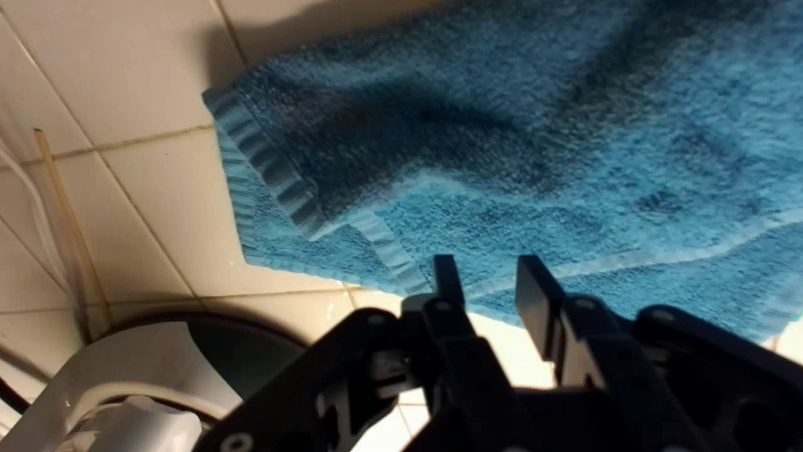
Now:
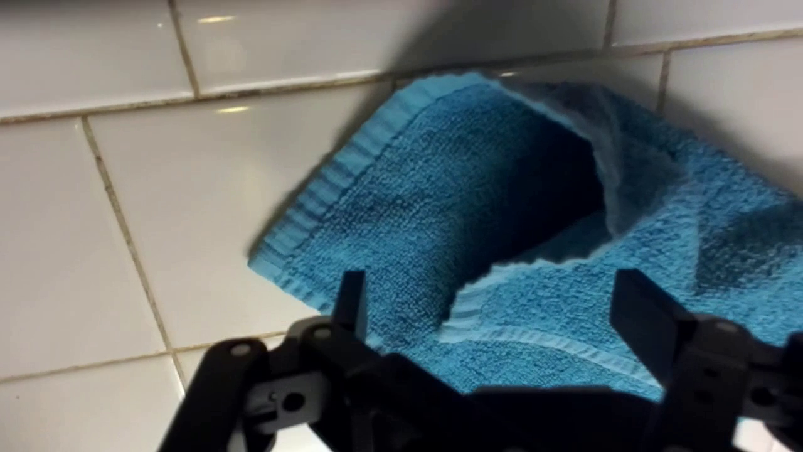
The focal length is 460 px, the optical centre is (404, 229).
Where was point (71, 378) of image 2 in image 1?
[196, 142]
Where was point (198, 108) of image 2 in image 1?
out of view
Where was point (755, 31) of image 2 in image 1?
out of view
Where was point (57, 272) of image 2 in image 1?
[163, 29]
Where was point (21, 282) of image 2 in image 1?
[141, 41]
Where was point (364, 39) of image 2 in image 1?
out of view
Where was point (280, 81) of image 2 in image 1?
out of view
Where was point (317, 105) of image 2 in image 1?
out of view
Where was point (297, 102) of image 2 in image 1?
out of view
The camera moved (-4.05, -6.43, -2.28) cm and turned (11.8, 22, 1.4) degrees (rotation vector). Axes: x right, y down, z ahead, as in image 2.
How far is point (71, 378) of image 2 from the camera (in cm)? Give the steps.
In image 1: (196, 142)
Lens distortion: small
Without the rotation = (196, 142) rotated by (-11.8, -22, -1.4) degrees = (-72, 236)
Disparity in x = -72 - 71 = -143 px
Pixels from centre = -72 - 404 = -476 px
Depth = (focal length · move right - pixels from centre · move ahead) / disparity = (460 · (-4.05) - (-476) · (-2.28)) / (-143) = (-1863 - 1085.28) / (-143) = -2948.28 / (-143) = 20.6 cm
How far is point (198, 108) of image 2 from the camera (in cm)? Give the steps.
In image 1: out of view, so can't triangulate
Depth by eye ≈ 16.9 cm
